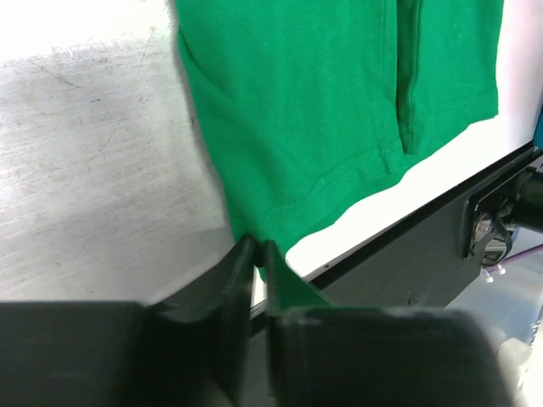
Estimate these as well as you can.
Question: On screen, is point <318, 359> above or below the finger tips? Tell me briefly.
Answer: In the picture, point <318, 359> is below the finger tips.

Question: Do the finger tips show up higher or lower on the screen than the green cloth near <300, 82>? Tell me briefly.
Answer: The finger tips are lower in the picture.

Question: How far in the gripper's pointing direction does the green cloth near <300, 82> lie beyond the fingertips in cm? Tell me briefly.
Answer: About 5.8 cm, forward only.

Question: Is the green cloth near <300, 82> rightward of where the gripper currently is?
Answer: yes

